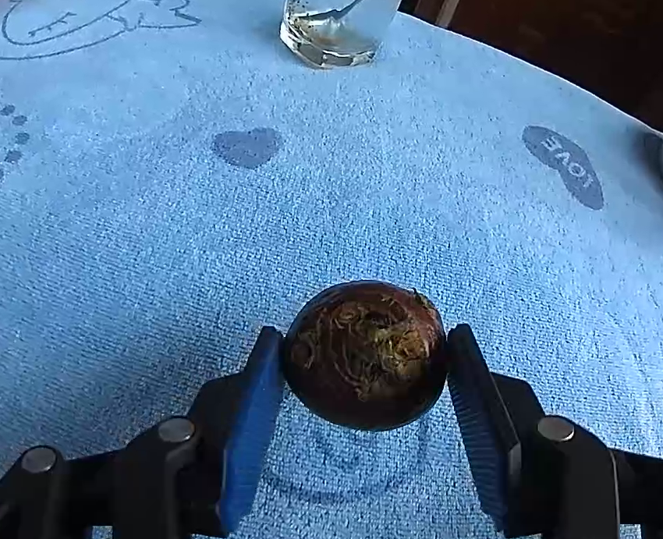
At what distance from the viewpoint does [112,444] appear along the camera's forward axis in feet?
0.411

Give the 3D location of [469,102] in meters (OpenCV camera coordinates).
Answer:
(0.095, -0.114, 0.306)

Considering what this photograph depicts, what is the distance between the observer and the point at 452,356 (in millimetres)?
115

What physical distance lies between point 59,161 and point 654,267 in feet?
1.070

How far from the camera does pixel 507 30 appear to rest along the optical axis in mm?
1532

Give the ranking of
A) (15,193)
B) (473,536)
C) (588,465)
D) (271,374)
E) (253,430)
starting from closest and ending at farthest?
(588,465), (253,430), (271,374), (473,536), (15,193)

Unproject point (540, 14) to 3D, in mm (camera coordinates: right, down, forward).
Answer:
(757, -918, 1445)

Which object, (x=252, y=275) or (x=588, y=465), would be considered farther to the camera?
(x=252, y=275)

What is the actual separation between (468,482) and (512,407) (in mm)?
79

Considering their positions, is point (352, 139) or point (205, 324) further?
point (352, 139)

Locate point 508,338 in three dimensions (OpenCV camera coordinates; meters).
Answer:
(0.073, 0.030, 0.189)

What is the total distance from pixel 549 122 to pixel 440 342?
11.04 inches

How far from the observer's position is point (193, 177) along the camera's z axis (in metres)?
0.194

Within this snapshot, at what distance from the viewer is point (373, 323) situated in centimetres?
11.6

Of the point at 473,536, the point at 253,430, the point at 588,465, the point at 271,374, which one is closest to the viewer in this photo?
the point at 588,465

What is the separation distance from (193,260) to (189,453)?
0.343ft

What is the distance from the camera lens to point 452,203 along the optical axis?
231 millimetres

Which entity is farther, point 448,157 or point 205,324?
point 448,157

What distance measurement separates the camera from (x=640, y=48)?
135.4 cm

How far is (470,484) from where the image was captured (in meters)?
0.148

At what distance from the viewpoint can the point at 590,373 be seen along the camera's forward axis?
18.8 centimetres

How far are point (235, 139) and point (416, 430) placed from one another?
0.150m

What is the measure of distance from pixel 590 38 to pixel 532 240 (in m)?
1.678
